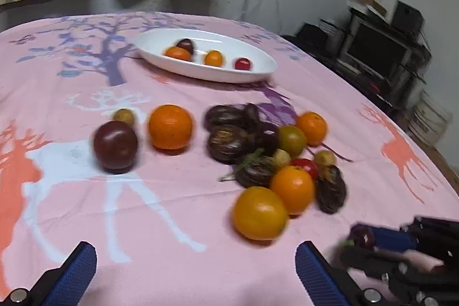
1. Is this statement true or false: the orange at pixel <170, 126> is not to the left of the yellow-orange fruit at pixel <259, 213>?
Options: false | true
false
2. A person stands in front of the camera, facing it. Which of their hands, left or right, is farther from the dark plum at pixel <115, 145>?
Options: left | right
left
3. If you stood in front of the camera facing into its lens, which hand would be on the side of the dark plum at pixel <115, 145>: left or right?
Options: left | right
right
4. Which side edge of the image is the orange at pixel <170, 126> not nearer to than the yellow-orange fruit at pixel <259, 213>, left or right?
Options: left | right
right
